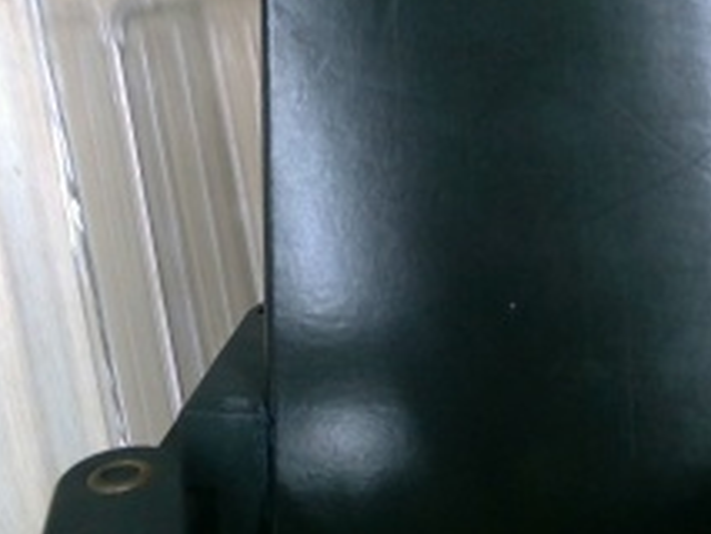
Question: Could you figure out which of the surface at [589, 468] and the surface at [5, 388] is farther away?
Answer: The surface at [5, 388].

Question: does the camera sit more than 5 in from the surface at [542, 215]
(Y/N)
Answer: N.

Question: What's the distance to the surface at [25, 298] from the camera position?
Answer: About 8.4 in.

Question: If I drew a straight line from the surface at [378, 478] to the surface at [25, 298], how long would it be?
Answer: About 6.8 in.

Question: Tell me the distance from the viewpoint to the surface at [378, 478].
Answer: About 2.7 in.

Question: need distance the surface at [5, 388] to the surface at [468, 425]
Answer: About 7.1 in.

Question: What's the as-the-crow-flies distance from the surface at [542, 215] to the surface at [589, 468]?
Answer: About 1.0 in.

